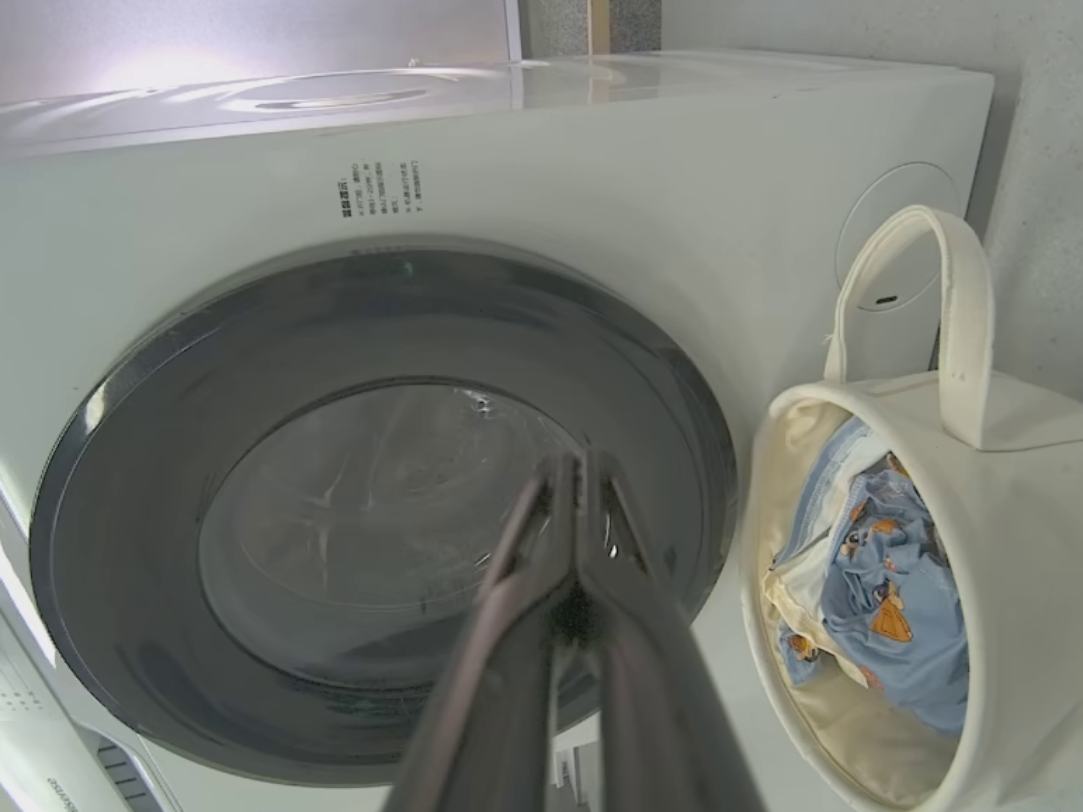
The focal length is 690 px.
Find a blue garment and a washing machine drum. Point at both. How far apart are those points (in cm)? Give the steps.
Blue garment: pixel (892, 609), depth ≈ 41.9 cm
Washing machine drum: pixel (298, 451), depth ≈ 47.3 cm
Difference in the image plane ≈ 39.5 cm
Depth difference = 47.3 - 41.9 = 5.4 cm
Distance = √(difference in the image plane² + depth difference²) = √(39.5² + 5.4²) = 39.9 cm
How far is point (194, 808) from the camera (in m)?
0.594
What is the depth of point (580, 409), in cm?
47.3
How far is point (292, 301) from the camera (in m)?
0.376
